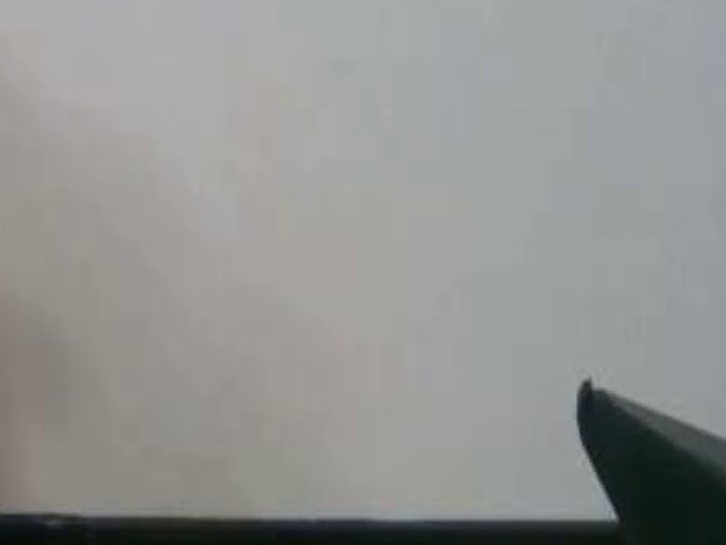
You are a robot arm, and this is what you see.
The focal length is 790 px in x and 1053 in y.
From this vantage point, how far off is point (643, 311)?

Estimated at 27.6 inches.

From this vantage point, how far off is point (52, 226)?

Estimated at 23.4 inches.

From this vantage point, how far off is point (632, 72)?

Estimated at 25.5 inches.

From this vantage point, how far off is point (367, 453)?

Estimated at 27.2 inches.

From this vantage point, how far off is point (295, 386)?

Estimated at 26.1 inches.

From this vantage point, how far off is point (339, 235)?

Estimated at 25.1 inches.

